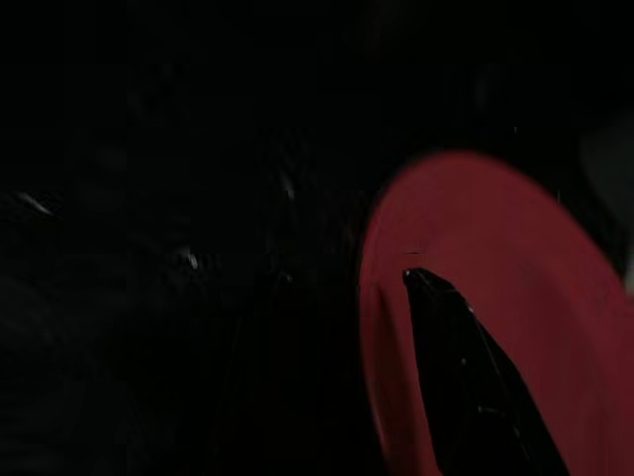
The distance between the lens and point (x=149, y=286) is 11.3 centimetres.
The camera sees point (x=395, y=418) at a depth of 11.2 centimetres.
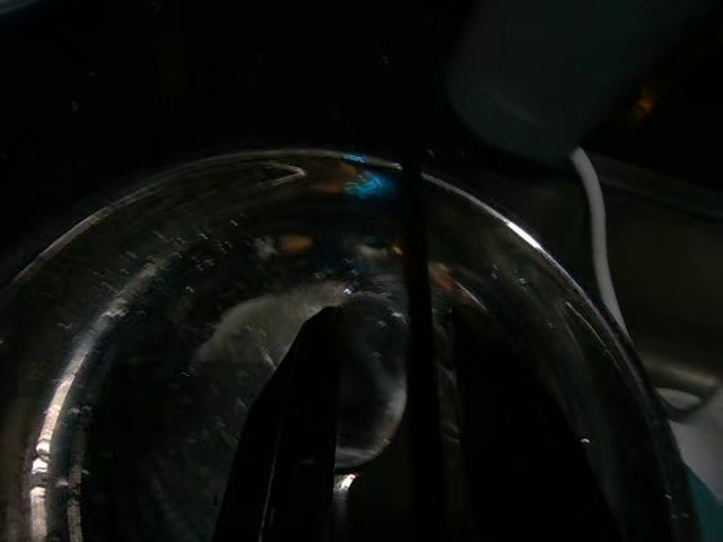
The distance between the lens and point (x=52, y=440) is 12.7 centimetres.
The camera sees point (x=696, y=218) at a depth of 40.6 centimetres.
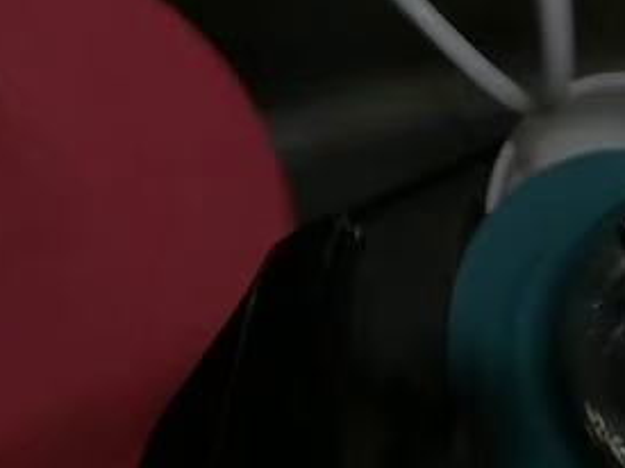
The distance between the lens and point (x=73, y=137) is 20.3 centimetres.
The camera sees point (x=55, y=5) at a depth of 21.9 centimetres.
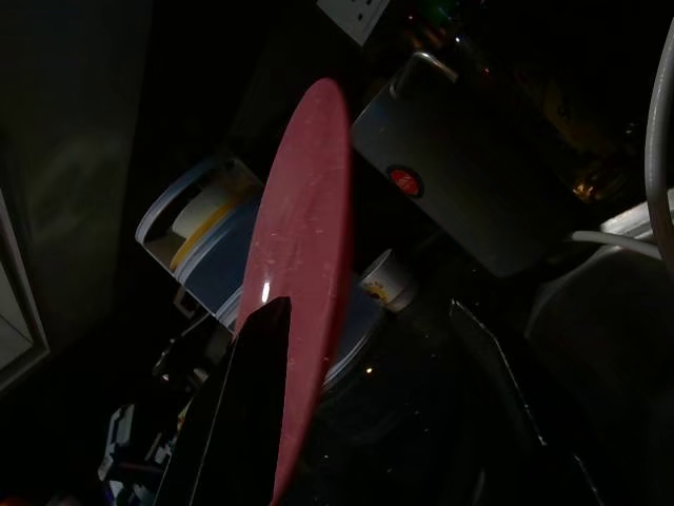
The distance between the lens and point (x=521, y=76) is 40.7 centimetres.
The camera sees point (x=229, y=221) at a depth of 67.6 centimetres.
